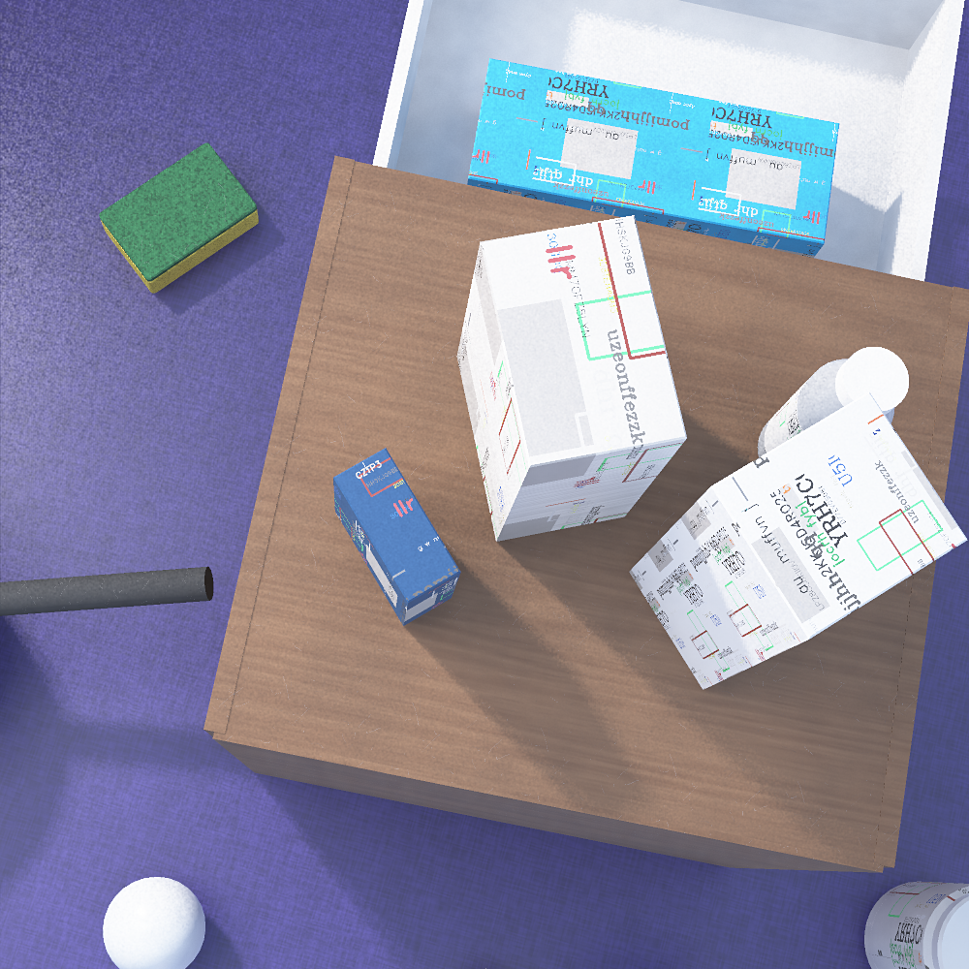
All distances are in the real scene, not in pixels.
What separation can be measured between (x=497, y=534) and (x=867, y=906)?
50.9cm

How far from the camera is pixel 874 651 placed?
2.883ft

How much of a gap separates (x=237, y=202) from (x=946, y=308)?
549 mm

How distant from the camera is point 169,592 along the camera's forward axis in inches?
42.34

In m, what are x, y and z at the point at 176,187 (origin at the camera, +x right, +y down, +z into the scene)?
(-0.224, -0.216, 1.245)

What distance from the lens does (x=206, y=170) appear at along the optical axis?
124.9 centimetres

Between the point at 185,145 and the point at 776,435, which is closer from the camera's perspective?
the point at 776,435

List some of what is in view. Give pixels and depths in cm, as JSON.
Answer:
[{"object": "ball", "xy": [154, 925], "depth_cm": 110.3}]

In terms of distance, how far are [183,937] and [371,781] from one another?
0.756ft

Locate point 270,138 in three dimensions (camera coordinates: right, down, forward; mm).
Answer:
(-162, -262, 1293)

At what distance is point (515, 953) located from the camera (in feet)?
3.87

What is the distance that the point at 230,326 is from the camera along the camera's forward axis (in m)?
1.26

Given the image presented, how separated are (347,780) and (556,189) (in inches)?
14.50

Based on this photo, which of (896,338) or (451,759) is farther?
(896,338)

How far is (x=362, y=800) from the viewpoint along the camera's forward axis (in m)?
1.19

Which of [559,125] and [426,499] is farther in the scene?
[559,125]

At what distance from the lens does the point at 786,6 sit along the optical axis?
1.05 m

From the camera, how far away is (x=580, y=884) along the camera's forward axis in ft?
3.92
